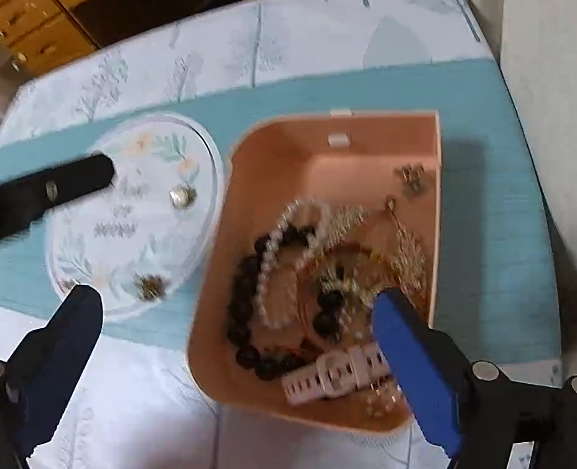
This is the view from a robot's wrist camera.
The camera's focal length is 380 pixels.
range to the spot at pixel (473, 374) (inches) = 3
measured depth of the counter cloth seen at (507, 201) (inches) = 9
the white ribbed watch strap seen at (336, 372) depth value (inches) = 7
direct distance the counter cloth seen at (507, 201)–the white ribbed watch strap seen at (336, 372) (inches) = 6
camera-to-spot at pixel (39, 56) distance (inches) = 40
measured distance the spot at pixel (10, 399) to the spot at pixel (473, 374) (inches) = 4
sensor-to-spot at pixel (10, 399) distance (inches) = 2
